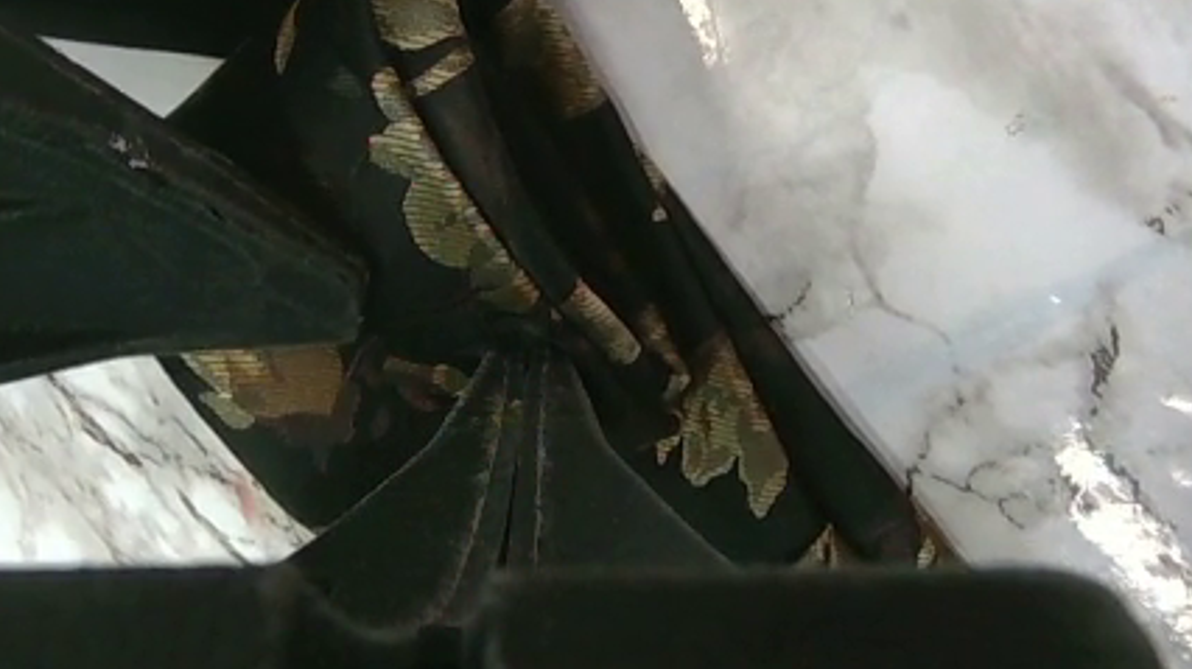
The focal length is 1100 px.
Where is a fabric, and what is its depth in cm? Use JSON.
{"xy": [446, 116], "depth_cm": 13.1}
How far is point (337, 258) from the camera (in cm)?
12.8
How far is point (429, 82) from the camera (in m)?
0.130
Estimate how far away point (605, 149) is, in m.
0.156
